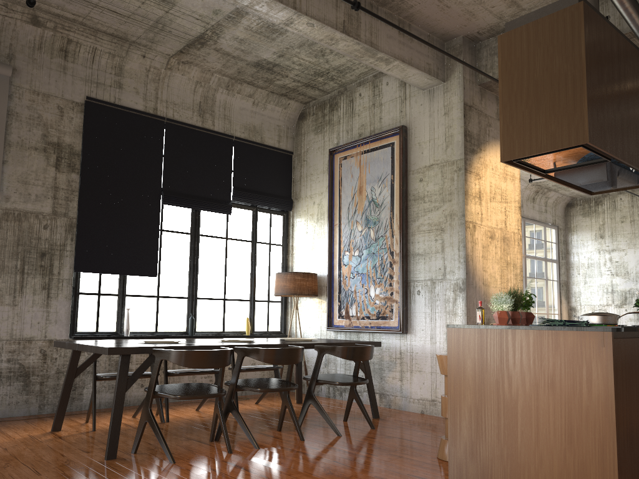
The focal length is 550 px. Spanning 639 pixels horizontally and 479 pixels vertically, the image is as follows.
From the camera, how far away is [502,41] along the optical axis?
14.2ft

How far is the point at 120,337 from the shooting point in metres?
7.92

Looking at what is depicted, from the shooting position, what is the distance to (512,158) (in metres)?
4.18

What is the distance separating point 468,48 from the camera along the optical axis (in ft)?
25.7

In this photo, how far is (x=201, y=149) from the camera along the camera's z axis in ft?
29.9

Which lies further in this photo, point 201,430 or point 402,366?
point 402,366

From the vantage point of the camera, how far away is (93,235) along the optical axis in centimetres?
784

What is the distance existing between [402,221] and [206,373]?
3519 millimetres

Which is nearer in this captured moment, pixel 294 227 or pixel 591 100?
pixel 591 100

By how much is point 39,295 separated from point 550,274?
14549 mm

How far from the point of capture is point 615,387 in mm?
3463

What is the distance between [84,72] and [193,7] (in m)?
1.99

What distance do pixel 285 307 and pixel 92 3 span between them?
5630 mm

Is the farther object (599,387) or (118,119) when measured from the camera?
(118,119)

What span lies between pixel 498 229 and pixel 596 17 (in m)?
4.27

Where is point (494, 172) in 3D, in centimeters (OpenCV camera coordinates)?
(255, -124, 806)

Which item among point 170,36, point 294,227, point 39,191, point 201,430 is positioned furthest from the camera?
point 294,227

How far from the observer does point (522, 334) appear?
155 inches

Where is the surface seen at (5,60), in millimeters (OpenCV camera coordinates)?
(-4111, -2573, 7236)

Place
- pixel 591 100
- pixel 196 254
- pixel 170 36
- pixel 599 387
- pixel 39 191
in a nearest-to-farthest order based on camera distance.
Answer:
1. pixel 599 387
2. pixel 591 100
3. pixel 39 191
4. pixel 170 36
5. pixel 196 254

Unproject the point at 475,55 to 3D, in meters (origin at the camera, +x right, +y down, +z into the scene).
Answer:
(2.25, -2.90, 7.96)

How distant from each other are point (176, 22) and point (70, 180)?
8.58 ft

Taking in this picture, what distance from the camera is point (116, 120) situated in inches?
322
